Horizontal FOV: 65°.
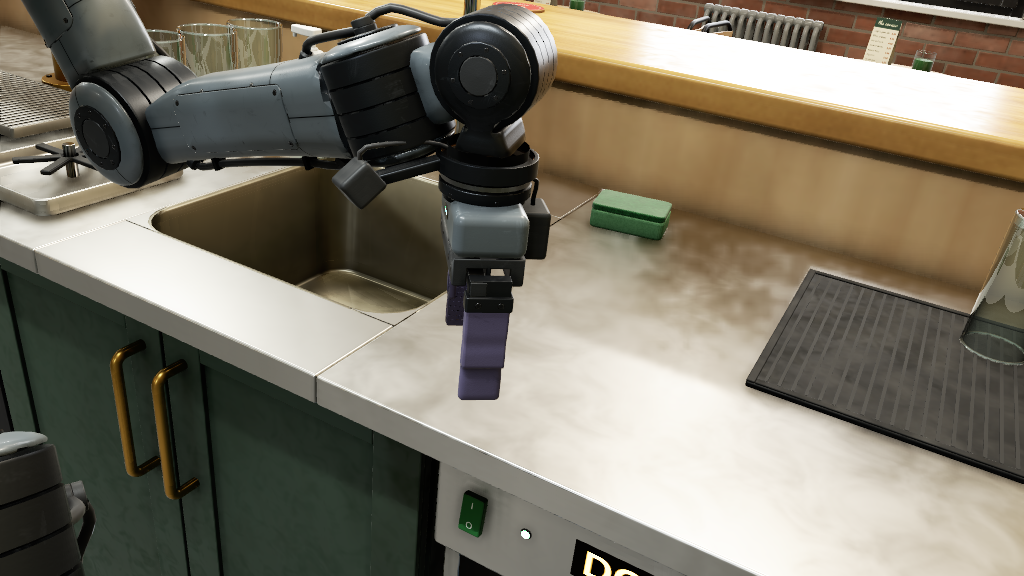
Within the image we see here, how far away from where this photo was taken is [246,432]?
0.839 metres

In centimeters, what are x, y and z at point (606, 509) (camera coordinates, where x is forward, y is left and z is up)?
(56.4, -6.7, -15.7)

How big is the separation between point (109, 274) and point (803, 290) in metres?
0.737

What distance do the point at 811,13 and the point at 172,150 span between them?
13.016 ft

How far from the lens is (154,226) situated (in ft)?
3.059

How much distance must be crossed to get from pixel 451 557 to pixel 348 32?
0.507 m

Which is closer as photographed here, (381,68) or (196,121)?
(381,68)

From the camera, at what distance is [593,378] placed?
70.9 centimetres

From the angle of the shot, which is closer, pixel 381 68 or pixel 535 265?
pixel 381 68

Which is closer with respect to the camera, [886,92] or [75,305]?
[75,305]

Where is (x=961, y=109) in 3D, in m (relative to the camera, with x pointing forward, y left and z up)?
(1.008, -0.569, 0.226)

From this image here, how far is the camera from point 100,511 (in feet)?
3.527

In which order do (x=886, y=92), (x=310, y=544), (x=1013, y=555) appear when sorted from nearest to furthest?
(x=1013, y=555) → (x=310, y=544) → (x=886, y=92)

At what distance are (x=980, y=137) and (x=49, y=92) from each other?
1.323 meters

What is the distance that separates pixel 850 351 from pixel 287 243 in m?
0.767

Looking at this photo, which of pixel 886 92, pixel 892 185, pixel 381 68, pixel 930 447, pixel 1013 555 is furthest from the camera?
pixel 886 92

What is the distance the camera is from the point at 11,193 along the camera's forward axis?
0.899 meters

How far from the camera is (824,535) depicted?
558 mm

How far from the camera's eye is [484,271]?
53.1 cm

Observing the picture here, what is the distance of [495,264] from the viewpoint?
523mm

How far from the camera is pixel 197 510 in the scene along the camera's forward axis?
93.5 cm

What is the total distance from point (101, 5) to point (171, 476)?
489mm

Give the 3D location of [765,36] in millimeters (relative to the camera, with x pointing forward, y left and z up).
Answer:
(3991, -1270, 1260)
